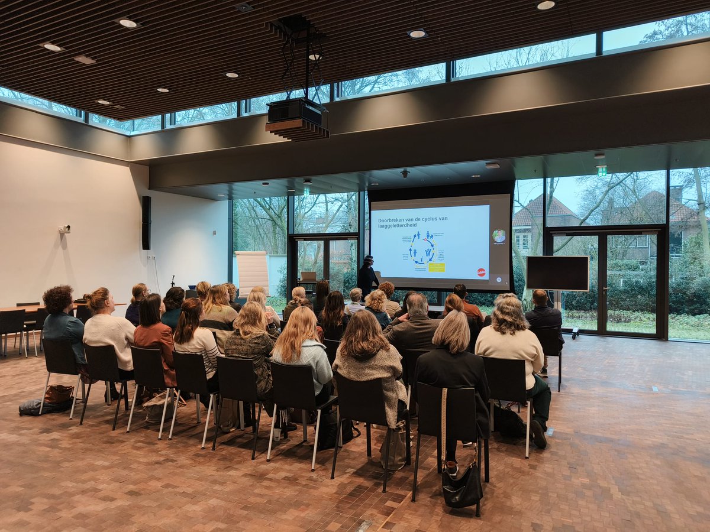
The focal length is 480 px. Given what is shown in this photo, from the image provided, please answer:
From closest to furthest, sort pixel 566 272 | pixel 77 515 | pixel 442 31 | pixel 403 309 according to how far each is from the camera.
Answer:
pixel 77 515 → pixel 442 31 → pixel 403 309 → pixel 566 272

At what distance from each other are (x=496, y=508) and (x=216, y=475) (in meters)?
1.93

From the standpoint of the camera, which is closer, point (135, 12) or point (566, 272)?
point (135, 12)

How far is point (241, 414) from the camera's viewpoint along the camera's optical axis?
4449 millimetres

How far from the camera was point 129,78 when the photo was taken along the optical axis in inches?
275

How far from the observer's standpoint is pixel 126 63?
21.1 feet

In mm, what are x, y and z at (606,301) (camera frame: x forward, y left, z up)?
(9922, -5216, -731)

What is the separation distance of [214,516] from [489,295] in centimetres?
869

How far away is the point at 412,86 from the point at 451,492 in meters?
6.49

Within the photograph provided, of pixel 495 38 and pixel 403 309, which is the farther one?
pixel 403 309

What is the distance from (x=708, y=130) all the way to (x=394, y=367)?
19.4 feet

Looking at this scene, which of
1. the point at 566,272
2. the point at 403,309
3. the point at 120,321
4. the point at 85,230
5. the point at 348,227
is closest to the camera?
the point at 120,321

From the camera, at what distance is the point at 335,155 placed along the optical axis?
30.3ft

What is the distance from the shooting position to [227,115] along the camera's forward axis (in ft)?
32.5

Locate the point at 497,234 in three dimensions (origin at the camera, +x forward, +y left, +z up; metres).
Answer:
(9.79, -2.93, 0.64)

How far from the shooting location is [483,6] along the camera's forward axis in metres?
4.90

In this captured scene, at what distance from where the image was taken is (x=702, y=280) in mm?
9047

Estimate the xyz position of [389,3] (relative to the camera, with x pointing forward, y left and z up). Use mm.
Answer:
(4855, -346, 2673)

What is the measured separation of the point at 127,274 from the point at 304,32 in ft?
26.3

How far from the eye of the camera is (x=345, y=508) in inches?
117

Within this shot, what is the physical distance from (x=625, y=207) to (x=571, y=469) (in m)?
7.68

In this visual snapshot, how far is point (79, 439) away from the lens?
415cm
